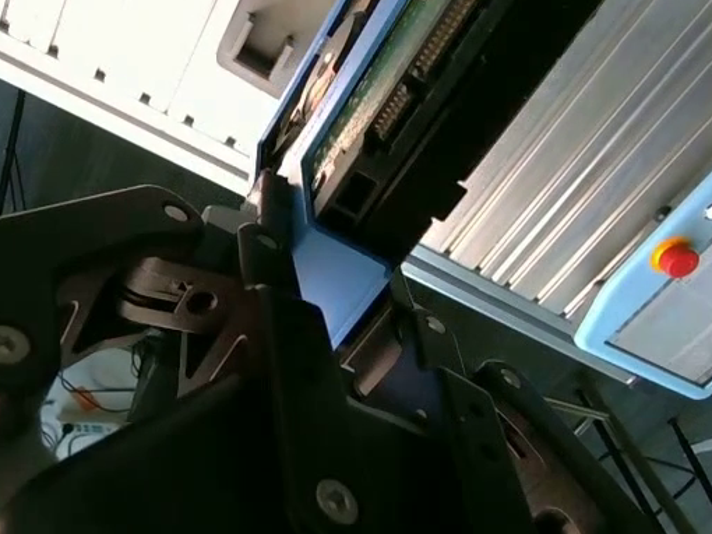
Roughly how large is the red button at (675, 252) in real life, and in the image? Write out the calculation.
Actual size ≈ 3.8 cm
Edges: (675, 236), (675, 278)
Size in the image = 278 − 236 = 42 px
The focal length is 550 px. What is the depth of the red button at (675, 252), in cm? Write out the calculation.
Depth = focal length × actual size ÷ size in the image = 550 × 3.8 ÷ 42 = 49.8 cm
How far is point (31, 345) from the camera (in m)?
0.070
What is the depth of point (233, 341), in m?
0.097
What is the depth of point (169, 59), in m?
0.445
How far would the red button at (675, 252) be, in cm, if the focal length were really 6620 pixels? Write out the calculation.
Depth = focal length × actual size ÷ size in the image = 6620 × 3.8 ÷ 42 = 599.0 cm
